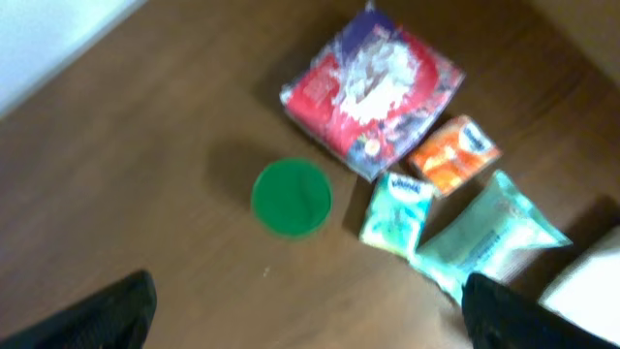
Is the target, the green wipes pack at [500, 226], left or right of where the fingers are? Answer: Right
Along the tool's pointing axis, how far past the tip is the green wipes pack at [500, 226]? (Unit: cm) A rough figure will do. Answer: Approximately 17 cm
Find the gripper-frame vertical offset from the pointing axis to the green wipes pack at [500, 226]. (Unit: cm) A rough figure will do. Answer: Down by 9 cm
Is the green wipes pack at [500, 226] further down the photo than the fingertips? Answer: No
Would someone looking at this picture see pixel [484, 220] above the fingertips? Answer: Yes
